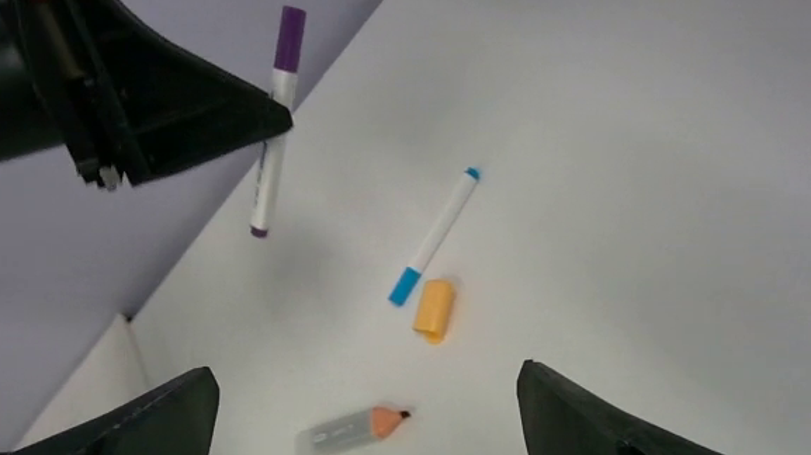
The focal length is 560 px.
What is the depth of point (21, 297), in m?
0.621
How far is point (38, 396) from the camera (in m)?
0.708
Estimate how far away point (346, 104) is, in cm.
57.6
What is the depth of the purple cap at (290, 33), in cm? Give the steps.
Actual size: about 2.9 cm
Edges: (286, 70), (294, 7)
Size in pixels = sqrt((294 - 286)^2 + (70 - 7)^2) = 64 px
Depth = focal length * actual size / size in pixels = 560 * 2.9 / 64 = 25.4 cm
